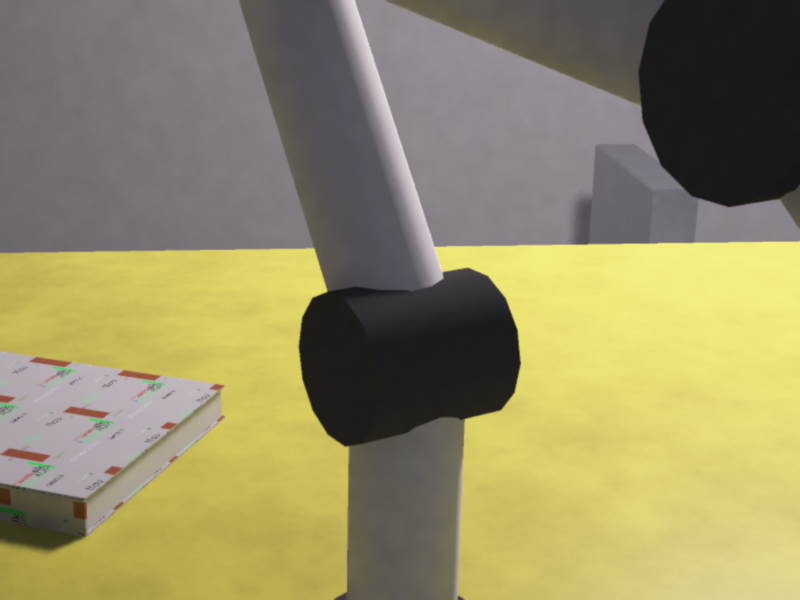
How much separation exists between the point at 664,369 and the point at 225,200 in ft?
7.845

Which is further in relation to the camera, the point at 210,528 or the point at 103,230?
the point at 103,230

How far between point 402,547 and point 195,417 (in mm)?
308

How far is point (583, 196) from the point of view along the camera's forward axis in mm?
3142

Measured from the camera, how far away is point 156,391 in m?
0.822

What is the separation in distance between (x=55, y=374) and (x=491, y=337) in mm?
419

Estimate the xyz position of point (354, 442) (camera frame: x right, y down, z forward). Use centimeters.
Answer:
(-1.7, 5.2, 50.1)

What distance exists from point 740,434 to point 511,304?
0.879ft

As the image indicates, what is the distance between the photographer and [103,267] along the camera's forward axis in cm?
112.7

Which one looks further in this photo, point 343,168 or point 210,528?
point 210,528

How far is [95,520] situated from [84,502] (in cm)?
2.1

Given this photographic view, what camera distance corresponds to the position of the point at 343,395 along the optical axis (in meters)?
0.503

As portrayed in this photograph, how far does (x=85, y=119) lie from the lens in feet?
10.531

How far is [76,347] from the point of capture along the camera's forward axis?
950 millimetres

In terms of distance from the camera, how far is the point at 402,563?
1.718ft

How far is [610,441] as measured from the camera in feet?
2.688

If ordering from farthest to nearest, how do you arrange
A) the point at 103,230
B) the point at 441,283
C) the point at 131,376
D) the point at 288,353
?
the point at 103,230 → the point at 288,353 → the point at 131,376 → the point at 441,283

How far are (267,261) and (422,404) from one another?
0.673 m

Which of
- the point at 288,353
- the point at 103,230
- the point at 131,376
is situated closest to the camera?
the point at 131,376

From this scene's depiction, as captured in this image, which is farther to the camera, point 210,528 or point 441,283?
point 210,528

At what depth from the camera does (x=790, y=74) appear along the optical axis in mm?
313

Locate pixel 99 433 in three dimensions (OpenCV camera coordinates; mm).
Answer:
(-166, 74, 762)

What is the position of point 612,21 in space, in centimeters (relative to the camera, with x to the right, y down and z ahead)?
(5.7, -7.5, 37.3)
